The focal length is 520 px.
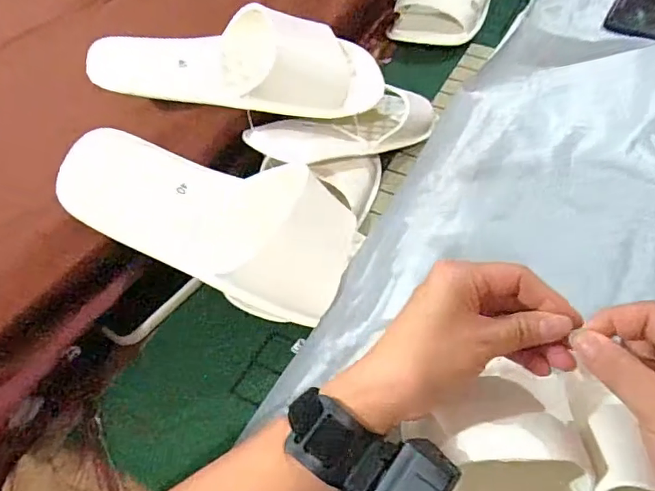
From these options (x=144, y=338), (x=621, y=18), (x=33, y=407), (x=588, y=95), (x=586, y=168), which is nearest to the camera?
(x=33, y=407)

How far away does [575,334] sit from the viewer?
30.2 cm

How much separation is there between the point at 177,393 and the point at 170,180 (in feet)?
0.518

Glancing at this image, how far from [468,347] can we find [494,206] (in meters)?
0.242

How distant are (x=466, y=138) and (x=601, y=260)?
18.2 cm

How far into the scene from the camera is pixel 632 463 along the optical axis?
290 millimetres

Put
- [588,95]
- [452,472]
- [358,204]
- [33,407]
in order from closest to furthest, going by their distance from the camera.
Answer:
[452,472] < [33,407] < [358,204] < [588,95]

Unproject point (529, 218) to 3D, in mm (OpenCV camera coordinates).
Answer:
(193, -26, 501)

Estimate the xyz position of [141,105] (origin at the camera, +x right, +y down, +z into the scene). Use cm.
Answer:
(-15.5, -11.7, 43.8)

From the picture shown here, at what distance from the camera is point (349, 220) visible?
420mm

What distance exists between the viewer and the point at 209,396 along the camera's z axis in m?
0.387

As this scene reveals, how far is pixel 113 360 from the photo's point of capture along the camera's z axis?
1.306 feet

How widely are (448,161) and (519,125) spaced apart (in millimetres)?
115

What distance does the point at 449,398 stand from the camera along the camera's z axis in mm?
307

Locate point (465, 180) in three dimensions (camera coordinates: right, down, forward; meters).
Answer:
(0.137, -0.065, 0.520)

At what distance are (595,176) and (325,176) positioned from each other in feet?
0.944

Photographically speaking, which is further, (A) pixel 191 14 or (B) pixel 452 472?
(A) pixel 191 14

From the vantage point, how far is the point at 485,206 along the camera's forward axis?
0.506 meters

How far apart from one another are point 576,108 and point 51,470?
0.616m

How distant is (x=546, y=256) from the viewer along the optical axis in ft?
1.544

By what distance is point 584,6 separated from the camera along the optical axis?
0.761 meters

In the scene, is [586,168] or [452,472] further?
[586,168]

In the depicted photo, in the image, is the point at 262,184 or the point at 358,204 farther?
the point at 358,204
